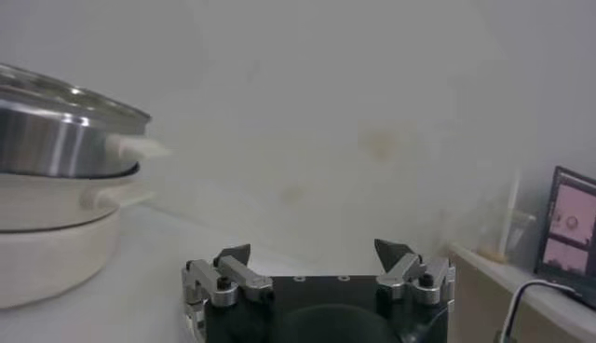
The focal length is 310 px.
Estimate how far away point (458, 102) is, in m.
0.717
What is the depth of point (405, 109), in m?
0.710
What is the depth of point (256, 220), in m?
0.714
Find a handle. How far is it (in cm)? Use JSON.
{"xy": [131, 148], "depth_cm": 33.4}
